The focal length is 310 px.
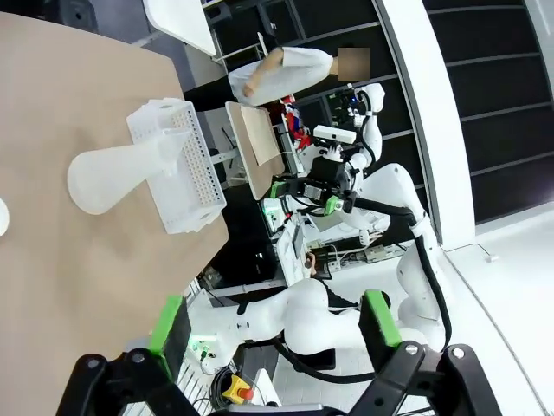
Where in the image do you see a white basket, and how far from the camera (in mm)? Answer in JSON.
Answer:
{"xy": [186, 174], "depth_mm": 795}

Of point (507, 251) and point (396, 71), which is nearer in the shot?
point (507, 251)

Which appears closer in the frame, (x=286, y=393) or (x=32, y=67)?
(x=32, y=67)

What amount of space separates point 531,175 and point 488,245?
1576 mm

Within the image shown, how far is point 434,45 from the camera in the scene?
3.791 metres

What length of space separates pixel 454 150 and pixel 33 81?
5.028m

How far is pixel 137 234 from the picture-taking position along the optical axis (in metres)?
0.550

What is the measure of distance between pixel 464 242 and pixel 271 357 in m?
3.616

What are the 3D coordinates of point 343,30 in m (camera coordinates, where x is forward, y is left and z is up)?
(4.348, -1.077, 2.922)

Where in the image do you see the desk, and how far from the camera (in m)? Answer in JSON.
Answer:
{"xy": [52, 285], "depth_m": 0.334}

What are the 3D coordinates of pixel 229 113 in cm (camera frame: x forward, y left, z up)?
(173.6, 26.7, 58.0)

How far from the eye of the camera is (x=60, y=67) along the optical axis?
0.404m

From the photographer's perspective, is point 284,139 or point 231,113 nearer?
point 231,113

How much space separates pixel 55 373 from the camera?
290mm

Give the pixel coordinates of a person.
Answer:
[212,92]

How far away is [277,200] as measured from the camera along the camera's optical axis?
1.971 metres

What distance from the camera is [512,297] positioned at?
8.790 ft

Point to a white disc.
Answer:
(3,216)

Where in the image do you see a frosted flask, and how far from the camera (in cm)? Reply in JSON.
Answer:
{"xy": [117, 174], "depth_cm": 39.9}

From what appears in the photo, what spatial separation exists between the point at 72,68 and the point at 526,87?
224.75 inches

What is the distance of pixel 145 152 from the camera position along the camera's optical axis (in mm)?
389

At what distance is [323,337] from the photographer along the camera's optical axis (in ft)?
2.289
